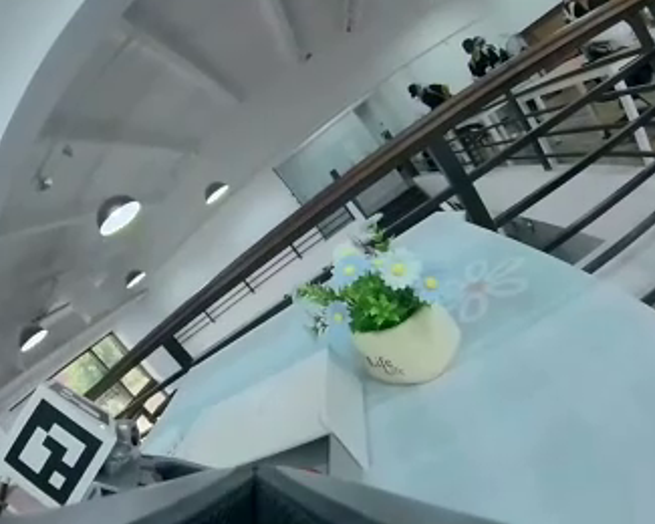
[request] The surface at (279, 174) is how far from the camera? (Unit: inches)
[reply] 239.5 inches
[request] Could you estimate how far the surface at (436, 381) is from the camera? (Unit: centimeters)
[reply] 33.2 centimeters
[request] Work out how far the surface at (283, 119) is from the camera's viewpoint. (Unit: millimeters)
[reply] 5662 millimeters
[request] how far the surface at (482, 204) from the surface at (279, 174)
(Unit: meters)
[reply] 5.521 meters
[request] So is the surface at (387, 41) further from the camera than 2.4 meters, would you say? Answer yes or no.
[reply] yes
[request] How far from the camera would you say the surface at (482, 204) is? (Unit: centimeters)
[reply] 99.4 centimeters
